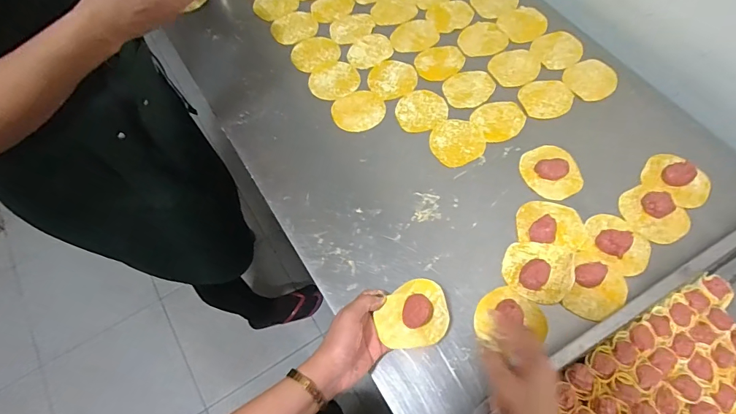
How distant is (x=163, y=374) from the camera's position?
1.433 m

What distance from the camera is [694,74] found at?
61.8cm

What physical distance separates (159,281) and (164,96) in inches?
34.01

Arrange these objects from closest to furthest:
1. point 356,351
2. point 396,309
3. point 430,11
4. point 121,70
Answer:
1. point 356,351
2. point 396,309
3. point 121,70
4. point 430,11

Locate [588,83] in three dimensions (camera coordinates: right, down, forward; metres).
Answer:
(0.350, -0.195, 0.648)

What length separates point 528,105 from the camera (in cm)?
63.2

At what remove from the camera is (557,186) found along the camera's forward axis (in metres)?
0.567

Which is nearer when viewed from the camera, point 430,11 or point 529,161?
point 529,161

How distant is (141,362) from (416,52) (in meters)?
1.385

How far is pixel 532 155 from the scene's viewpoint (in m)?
0.587

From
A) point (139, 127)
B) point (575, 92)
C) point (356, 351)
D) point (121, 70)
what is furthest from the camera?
point (575, 92)

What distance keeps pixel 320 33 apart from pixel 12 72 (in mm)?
459

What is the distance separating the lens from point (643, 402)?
413mm

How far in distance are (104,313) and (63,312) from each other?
0.112m

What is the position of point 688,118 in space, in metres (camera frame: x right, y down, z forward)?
(0.482, -0.132, 0.612)

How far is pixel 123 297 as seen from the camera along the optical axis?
1.377 m

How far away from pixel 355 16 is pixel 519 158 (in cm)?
39.4

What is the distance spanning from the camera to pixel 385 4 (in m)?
0.752

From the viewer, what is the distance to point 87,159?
0.548 metres

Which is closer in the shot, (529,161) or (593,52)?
(529,161)

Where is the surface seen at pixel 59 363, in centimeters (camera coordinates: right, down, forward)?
(-98.5, 50.0, 129.3)

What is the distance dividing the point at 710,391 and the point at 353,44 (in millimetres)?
674

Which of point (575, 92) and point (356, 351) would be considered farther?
point (575, 92)
